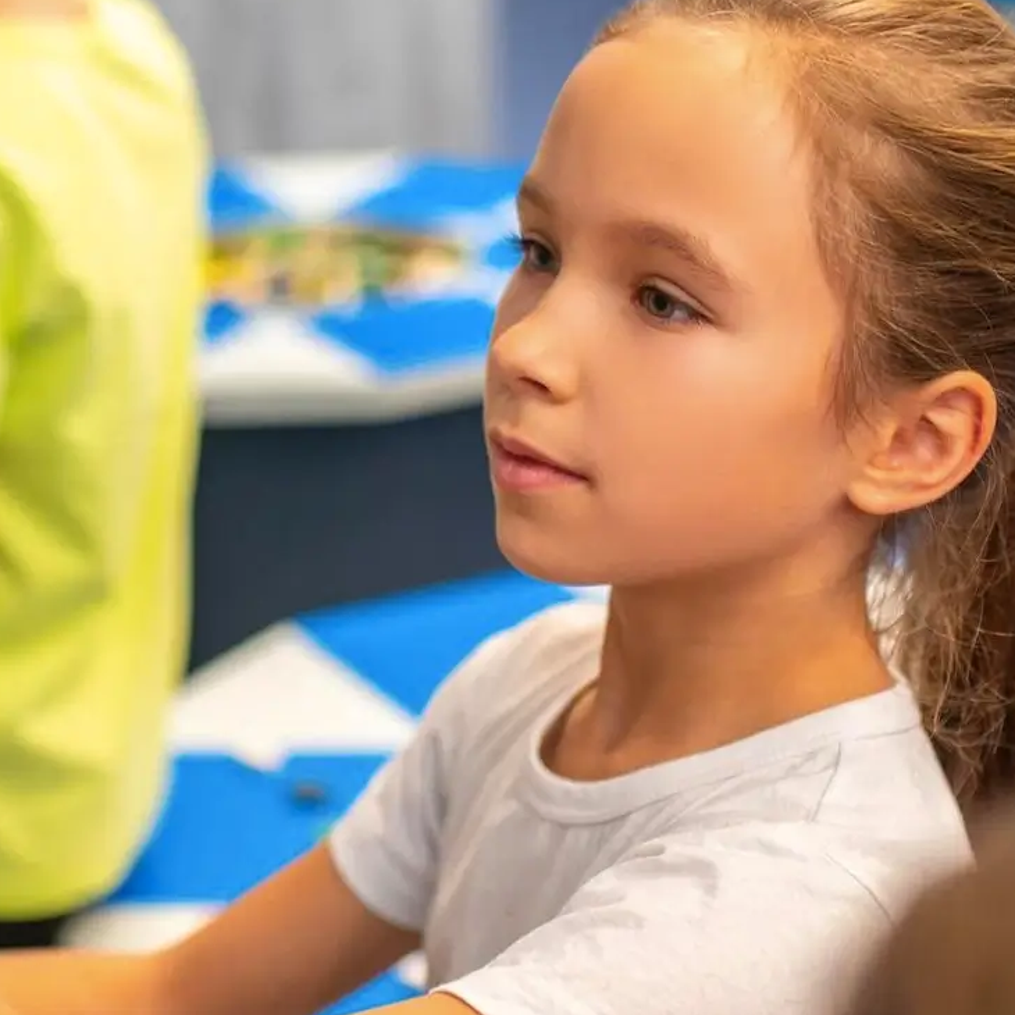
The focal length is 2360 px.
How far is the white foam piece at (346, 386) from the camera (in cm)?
193.5
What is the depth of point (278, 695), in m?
1.490
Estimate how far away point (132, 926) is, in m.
1.252
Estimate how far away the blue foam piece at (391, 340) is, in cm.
199.8
